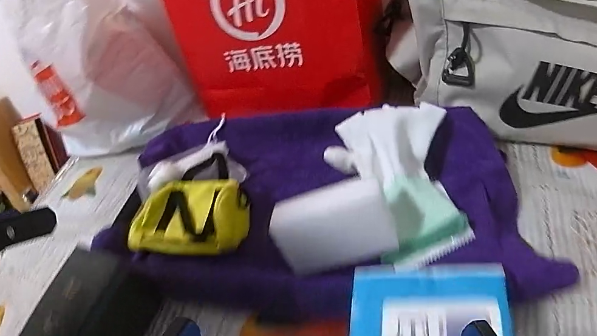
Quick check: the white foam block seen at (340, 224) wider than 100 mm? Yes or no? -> no
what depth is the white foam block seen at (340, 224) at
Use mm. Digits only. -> 251
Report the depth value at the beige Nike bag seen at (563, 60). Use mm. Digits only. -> 278
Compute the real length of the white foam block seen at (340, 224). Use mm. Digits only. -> 81
